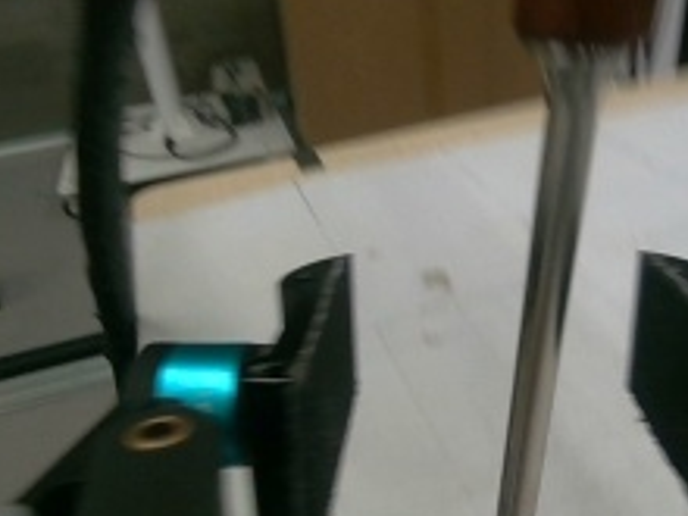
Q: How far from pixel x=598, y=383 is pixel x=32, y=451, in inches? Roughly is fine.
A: approx 46 inches
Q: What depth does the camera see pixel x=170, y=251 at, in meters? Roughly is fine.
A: I'd estimate 0.47 meters.
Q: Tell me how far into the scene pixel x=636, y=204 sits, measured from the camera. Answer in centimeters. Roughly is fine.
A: The camera is 44 centimeters from pixel x=636, y=204.
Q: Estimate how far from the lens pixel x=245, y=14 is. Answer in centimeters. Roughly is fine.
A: Its depth is about 237 centimeters.
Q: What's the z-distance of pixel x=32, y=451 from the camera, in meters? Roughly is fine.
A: 1.24 meters.
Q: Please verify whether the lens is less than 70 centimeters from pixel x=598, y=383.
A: yes
